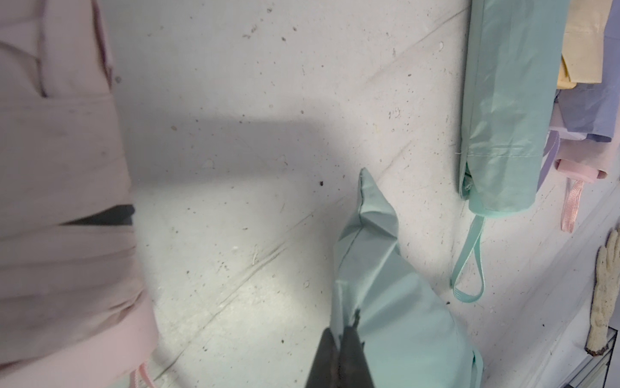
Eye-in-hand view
the spot at [337, 21] rearward offset from the spot at [143, 146] (centimeters)	2.2
the spot at [337, 21] ↔ the spot at [20, 299] distance (centimeters)	15.2
the spot at [308, 135] depth value (centimeters)	15.0
distance camera to the spot at [510, 97] (centimeters)	17.0
depth to the spot at [449, 77] (centimeters)	18.7
viewer distance to the spot at [20, 299] (centimeters)	8.8
viewer distance to the spot at [382, 87] (centimeters)	16.4
Euclidean distance the spot at [143, 146] to the spot at [449, 77] (centimeters)	18.4
